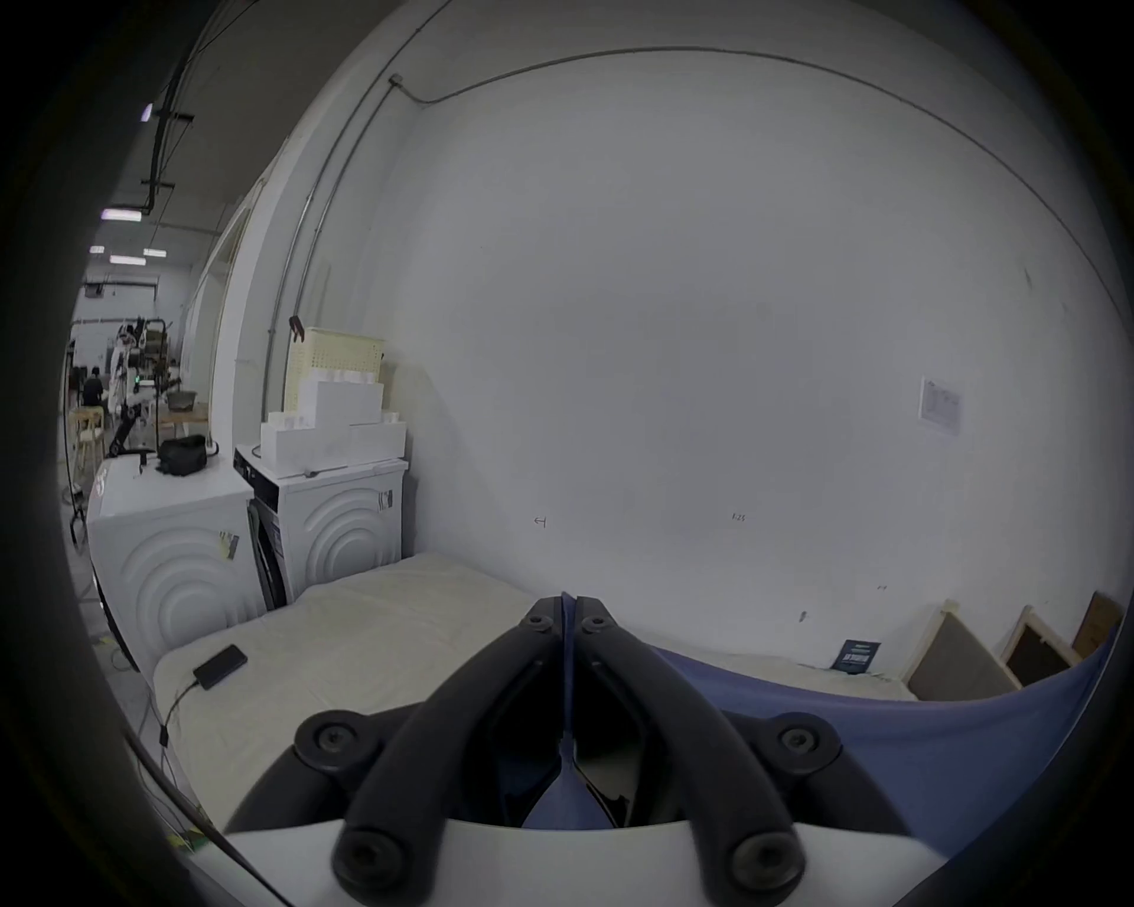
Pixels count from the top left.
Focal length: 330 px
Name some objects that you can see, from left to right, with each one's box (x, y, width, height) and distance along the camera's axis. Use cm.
1. white washing machine: [233, 444, 175, 162]; 94.9 cm
2. white box: [260, 420, 147, 56]; 79.6 cm
3. white box: [297, 378, 86, 53]; 94.4 cm

